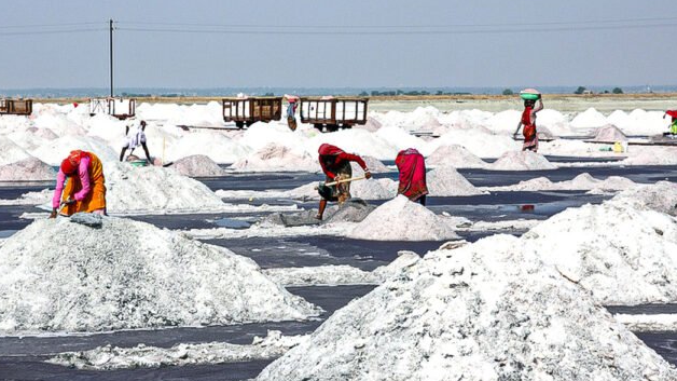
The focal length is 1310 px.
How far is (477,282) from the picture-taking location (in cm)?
866

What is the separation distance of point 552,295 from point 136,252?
177 inches

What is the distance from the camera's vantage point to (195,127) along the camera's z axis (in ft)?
189

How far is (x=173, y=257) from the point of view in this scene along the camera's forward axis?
11.9m

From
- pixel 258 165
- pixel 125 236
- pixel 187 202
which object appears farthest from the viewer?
pixel 258 165

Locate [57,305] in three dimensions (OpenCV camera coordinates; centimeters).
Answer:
(-241, 99, 1125)

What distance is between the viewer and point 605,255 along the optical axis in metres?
13.2

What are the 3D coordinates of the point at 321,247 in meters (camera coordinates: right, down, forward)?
(-0.22, 0.73, 16.91)

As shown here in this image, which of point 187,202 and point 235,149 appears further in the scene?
point 235,149

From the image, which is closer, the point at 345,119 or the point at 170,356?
the point at 170,356

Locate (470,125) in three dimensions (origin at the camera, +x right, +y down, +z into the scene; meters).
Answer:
(5.50, -2.69, 54.84)

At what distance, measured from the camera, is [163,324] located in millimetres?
11331

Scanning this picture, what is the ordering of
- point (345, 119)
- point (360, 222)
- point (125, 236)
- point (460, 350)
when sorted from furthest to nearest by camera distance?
point (345, 119) > point (360, 222) > point (125, 236) > point (460, 350)

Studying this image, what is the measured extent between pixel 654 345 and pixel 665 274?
2.79m

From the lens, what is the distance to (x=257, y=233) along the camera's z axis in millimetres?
18672

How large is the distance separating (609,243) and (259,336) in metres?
4.26

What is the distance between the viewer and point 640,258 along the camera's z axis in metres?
13.2

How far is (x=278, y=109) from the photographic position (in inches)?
2207

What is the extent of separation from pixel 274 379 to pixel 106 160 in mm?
24583

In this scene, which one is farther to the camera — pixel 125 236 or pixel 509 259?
pixel 125 236

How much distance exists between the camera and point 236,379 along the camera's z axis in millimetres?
9226

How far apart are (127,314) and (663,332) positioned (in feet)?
15.0

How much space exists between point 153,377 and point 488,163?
2824cm
